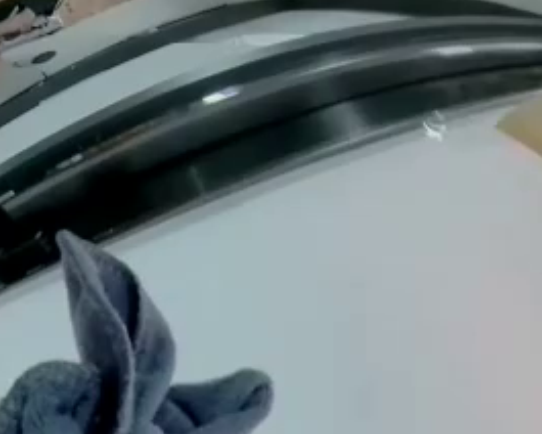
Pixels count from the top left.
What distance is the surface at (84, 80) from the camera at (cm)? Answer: Roughly 154.2 centimetres.
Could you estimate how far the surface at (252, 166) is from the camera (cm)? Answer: Looks like 25.9 centimetres.
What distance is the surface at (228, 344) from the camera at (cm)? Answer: About 14.9 centimetres from the camera.
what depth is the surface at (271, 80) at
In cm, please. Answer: It's about 32.8 centimetres away.
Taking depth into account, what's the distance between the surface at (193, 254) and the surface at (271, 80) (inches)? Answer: roughly 8.2 inches
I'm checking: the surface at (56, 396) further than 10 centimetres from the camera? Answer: No.
